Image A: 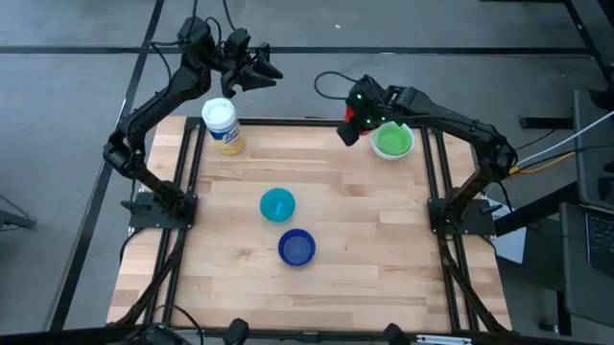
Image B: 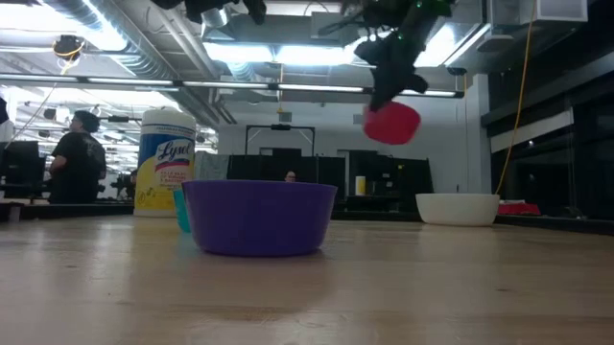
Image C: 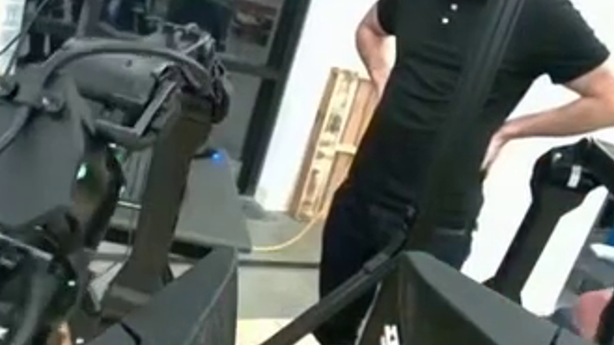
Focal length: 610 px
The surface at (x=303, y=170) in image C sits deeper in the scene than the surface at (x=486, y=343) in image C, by 147.8 inches.
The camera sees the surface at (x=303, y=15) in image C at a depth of 146.8 inches.
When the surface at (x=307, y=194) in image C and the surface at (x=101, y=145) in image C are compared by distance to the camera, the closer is the surface at (x=101, y=145) in image C.
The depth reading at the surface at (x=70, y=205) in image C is 11.4 inches.
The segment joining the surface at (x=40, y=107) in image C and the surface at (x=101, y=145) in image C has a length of 1.9 inches.
